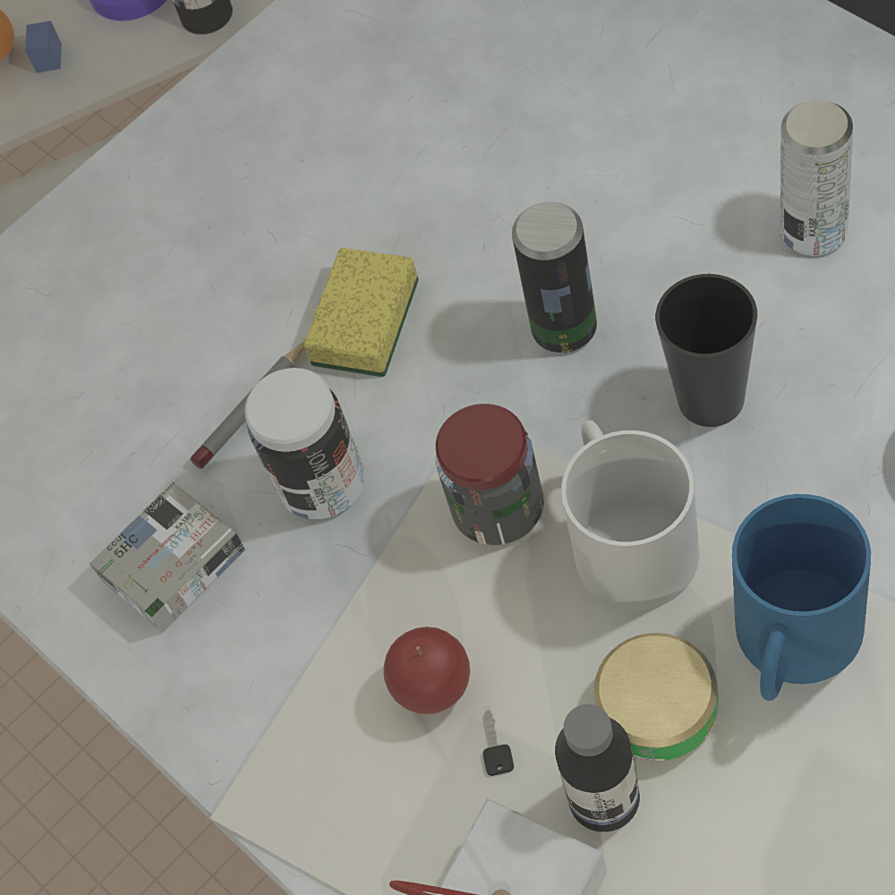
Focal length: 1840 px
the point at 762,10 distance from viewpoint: 1.6 m
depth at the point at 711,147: 1.5 m
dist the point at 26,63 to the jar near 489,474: 1.0 m
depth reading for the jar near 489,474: 1.3 m
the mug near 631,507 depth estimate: 1.4 m
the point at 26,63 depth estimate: 2.1 m
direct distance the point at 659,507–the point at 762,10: 0.5 m
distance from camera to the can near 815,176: 1.4 m
